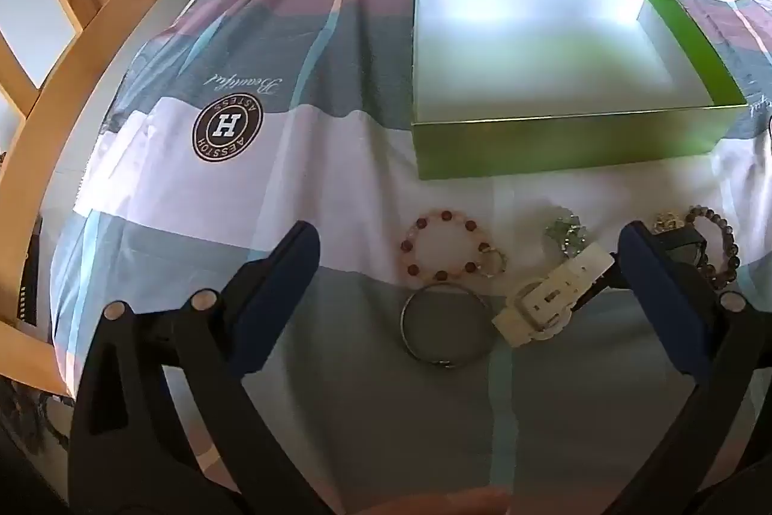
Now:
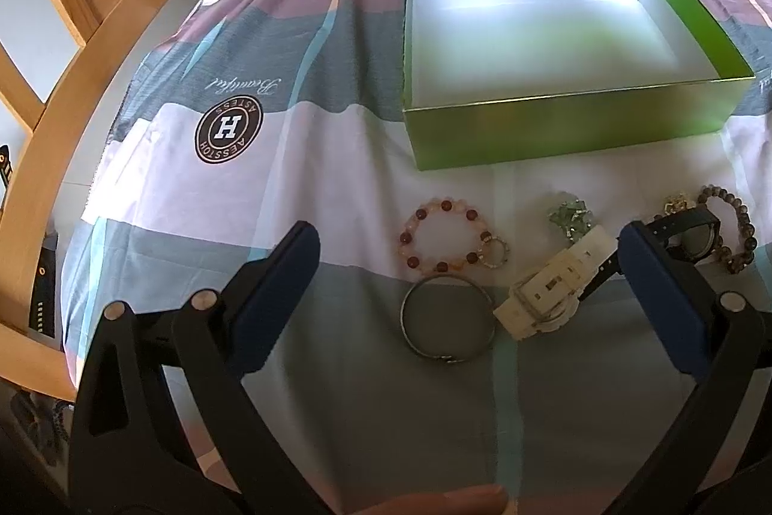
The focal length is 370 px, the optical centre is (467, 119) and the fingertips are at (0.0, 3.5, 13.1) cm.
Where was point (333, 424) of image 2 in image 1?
[333, 424]
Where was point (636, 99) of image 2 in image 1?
[632, 120]
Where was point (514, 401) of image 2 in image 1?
[509, 406]
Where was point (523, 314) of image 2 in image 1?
[522, 323]
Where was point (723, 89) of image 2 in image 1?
[715, 114]
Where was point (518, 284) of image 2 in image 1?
[519, 296]
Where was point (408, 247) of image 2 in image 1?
[409, 255]
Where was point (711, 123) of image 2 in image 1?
[702, 145]
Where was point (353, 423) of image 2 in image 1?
[352, 424]
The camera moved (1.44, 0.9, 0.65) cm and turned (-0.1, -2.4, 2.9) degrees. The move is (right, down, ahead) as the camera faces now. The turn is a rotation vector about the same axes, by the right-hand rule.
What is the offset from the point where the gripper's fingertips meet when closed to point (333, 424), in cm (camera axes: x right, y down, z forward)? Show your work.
Match in image 1: (333, 424)
Lens distortion: too large to triangulate
Depth: about 15.8 cm
Right of the camera: about -8.3 cm
Down from the camera: about 18.8 cm
Offset = (right, down, depth) - fingertips = (-8.3, 18.8, 15.8) - (0.0, 3.5, 13.1) = (-8.3, 15.3, 2.7) cm
Between the fingers? no
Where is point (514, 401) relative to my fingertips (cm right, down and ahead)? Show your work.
Match in image 1: (509, 406)
Lens distortion: too large to triangulate
Depth: about 17.1 cm
Right of the camera: about 2.8 cm
Down from the camera: about 16.8 cm
Offset = (right, down, depth) - fingertips = (2.8, 16.8, 17.1) - (0.0, 3.5, 13.1) = (2.8, 13.3, 4.0) cm
Between the fingers? no
